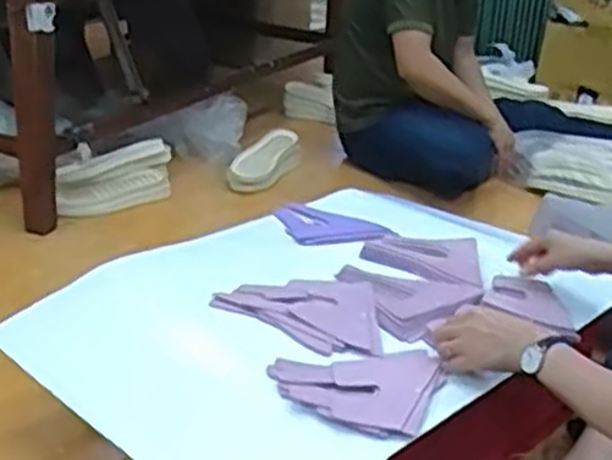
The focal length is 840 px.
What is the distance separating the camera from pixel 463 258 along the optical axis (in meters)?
1.293

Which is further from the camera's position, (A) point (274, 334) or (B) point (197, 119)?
(B) point (197, 119)

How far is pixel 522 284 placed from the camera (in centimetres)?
120.1

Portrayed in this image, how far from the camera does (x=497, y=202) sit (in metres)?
2.151

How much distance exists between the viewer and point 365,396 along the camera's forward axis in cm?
93.4

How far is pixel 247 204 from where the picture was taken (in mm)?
2006

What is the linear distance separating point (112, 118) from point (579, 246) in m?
1.192

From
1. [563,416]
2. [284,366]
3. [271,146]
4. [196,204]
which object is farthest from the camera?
[271,146]

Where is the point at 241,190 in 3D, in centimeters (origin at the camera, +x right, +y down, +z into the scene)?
(-15.7, -9.6, 204.0)

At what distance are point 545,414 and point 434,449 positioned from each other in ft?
0.890

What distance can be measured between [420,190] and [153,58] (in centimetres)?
78.6

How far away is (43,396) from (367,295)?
495 mm

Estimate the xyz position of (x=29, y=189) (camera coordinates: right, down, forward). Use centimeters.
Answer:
(-55.9, -8.3, 170.7)

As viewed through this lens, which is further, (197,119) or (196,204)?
(197,119)

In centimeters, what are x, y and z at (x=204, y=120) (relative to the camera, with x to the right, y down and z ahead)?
(-27.0, -29.2, 224.7)

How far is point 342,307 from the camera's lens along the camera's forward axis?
3.650 ft

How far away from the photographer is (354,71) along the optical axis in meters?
2.220

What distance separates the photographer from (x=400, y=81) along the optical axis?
7.102 ft

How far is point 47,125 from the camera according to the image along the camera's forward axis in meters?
1.674

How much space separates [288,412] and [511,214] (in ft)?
4.505

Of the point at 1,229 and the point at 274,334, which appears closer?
the point at 274,334

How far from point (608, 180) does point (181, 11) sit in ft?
3.606

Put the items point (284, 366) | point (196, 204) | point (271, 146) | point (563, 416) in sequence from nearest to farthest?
point (284, 366)
point (563, 416)
point (196, 204)
point (271, 146)
